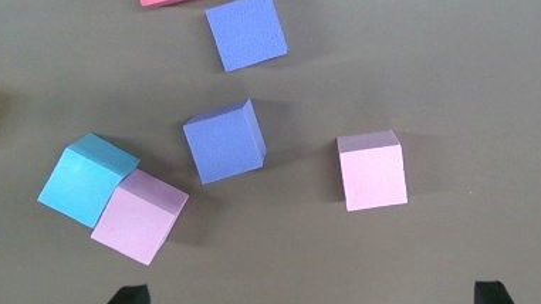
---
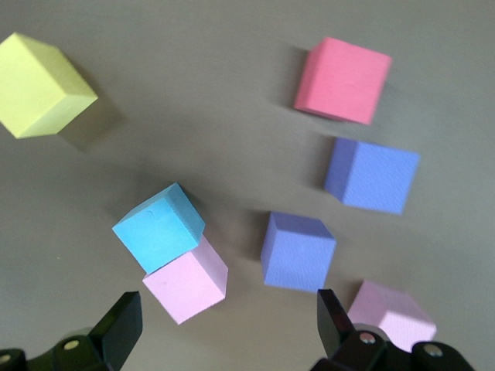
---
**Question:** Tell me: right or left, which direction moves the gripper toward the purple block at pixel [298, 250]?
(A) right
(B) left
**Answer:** A

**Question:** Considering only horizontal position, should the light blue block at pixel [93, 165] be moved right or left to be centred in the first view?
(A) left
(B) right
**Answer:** B

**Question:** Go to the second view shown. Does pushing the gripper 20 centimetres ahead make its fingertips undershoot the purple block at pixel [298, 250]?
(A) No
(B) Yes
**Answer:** A

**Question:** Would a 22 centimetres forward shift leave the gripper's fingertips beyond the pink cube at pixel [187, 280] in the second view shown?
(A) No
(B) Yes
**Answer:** B

